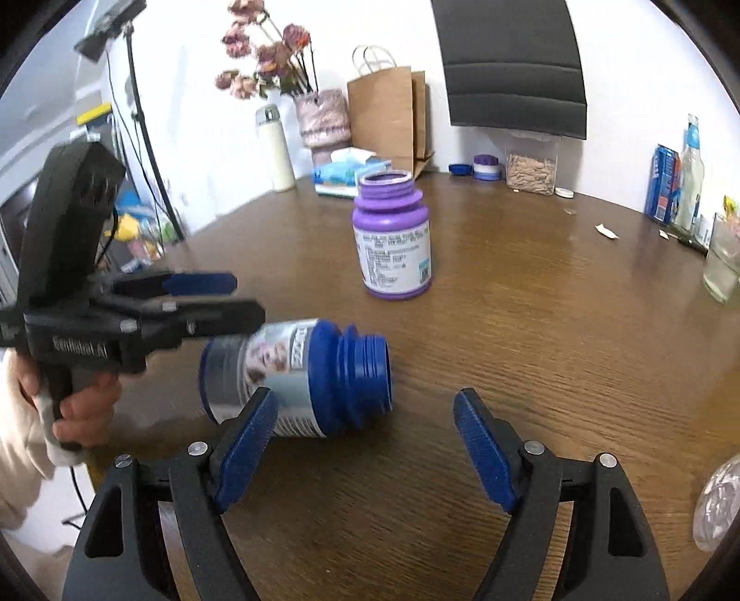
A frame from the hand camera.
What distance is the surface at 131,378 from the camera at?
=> Approximately 213 mm.
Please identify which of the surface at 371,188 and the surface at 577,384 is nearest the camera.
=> The surface at 577,384.
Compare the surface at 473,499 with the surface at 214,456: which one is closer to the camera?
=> The surface at 214,456.
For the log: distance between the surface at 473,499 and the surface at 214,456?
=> Approximately 120 mm.
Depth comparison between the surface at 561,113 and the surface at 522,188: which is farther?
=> The surface at 522,188.
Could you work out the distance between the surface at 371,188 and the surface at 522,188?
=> Approximately 403 mm.
